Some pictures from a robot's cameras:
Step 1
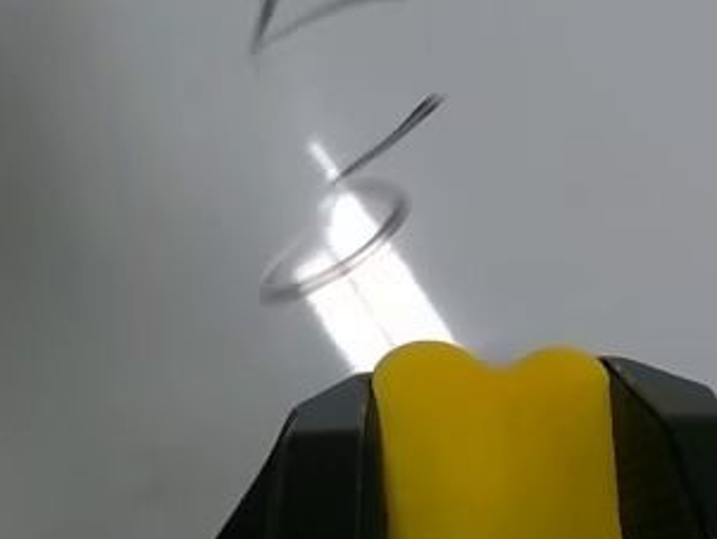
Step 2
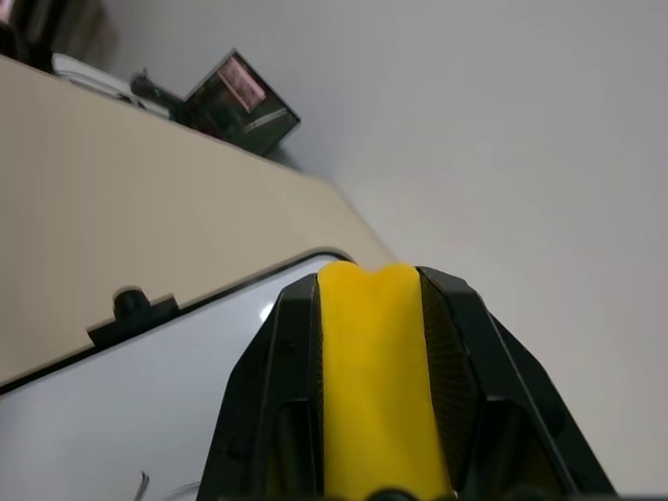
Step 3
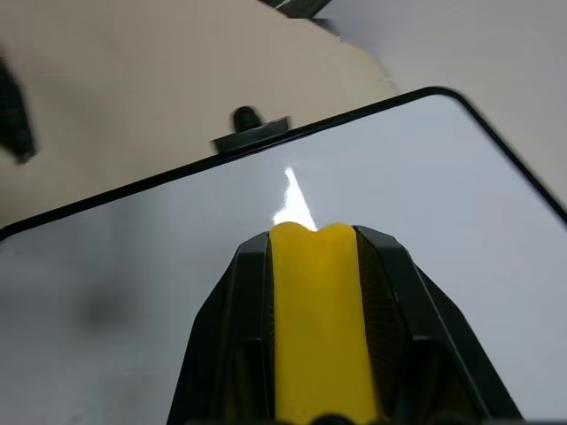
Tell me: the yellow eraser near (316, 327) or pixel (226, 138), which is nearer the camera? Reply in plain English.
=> The closer one is the yellow eraser near (316, 327).
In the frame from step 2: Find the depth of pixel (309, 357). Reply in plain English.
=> The depth is 6.7 cm.
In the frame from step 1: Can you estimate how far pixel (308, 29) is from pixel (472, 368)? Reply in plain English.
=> That's roughly 7.8 cm.
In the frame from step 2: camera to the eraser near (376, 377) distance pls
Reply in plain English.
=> Estimated at 8.2 cm.
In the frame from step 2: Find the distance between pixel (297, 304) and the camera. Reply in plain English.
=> Its depth is about 8.2 cm.
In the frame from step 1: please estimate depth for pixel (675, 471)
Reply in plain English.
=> Roughly 7.1 cm.
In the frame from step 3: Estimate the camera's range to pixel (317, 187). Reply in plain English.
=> Roughly 12.7 cm from the viewpoint.
